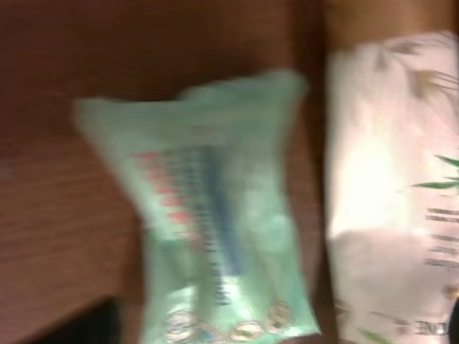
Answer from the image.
The TCP, moving up or down in the tool frame to center on the teal pack at 190,149, needs to go 0.029 metres up.
The left/right displacement of the teal pack at 190,149 relative to the tool tip is 0.036 metres left.
Along the gripper's pointing direction, the teal pack at 190,149 lies ahead of the fingertips by 0.058 metres.
